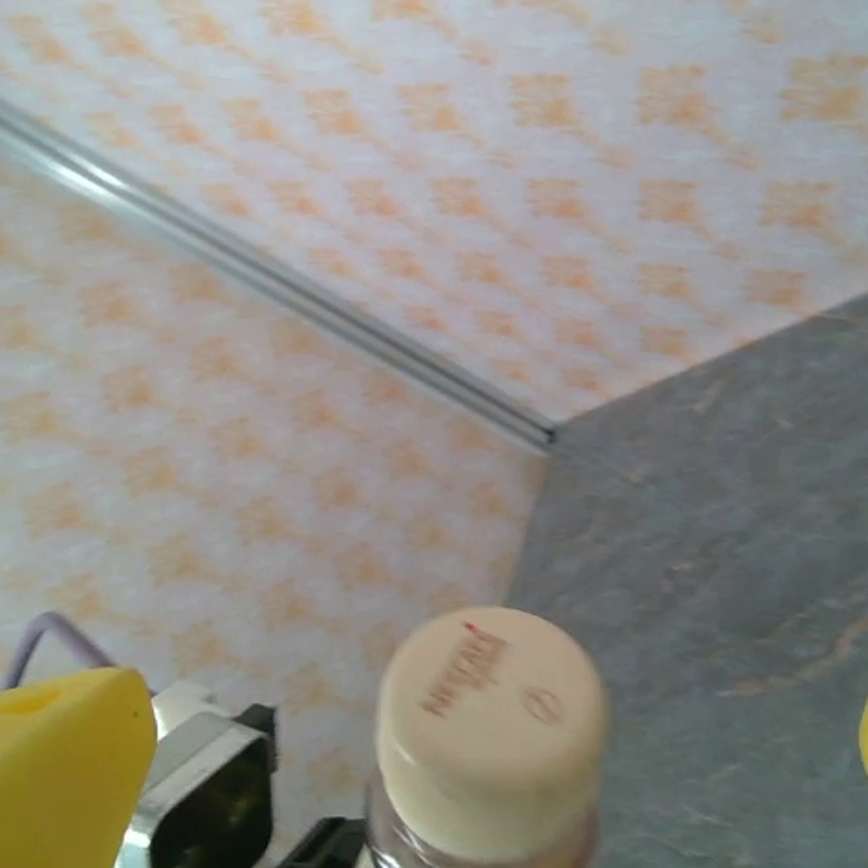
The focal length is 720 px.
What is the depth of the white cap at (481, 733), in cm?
9.6
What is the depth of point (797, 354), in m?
0.590
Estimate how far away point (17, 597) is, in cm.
66.3
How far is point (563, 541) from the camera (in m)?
0.774
